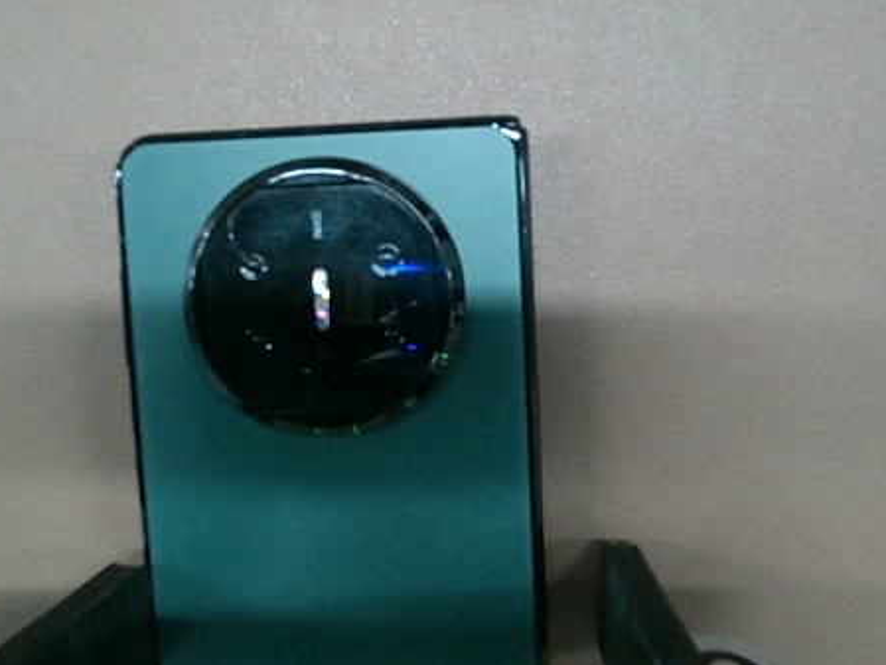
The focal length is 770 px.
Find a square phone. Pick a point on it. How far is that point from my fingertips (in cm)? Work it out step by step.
Where the fingertips would meet: pixel (374, 562), depth ~ 16.4 cm
Square phone: pixel (326, 283), depth ~ 12.4 cm
Ahead = object depth - fingertip depth = 12.4 - 16.4 = -4.0 cm
Right of the fingertips ~ -0.5 cm
Down from the fingertips ~ -6.1 cm
Total distance = sqrt(ahead**2 + right**2 + down**2) = sqrt((-4.0)**2 + (-0.5)**2 + (-6.1)**2) = 7.3 cm
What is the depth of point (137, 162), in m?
0.127
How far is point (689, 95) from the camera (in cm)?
13.9
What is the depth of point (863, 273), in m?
0.142
